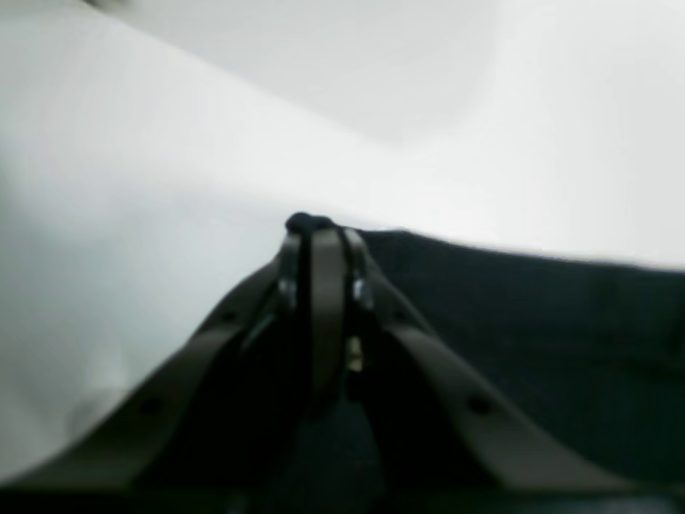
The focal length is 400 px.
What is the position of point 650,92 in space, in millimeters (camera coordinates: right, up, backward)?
(145, 78, -196)

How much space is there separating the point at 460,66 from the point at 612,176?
0.086 meters

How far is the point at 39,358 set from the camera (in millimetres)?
167

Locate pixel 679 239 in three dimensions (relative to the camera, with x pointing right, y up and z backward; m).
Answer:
(0.148, 0.008, -0.183)

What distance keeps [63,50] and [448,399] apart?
0.247 meters

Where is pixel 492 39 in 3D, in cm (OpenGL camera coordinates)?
(7.3, 10.8, -20.1)

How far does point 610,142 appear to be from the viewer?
0.624 ft

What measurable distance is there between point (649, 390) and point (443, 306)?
0.091 meters

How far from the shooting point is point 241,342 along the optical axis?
0.253 ft

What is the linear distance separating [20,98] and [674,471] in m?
0.344

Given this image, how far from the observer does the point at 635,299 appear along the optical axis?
0.586 feet

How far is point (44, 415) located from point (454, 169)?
21.3 centimetres

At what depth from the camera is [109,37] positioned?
19.9 cm

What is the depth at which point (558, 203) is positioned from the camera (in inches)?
7.25

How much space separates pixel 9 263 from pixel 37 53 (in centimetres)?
11.2

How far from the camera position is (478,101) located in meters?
0.193

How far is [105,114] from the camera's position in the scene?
0.624 ft

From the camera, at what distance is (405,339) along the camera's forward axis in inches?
3.17
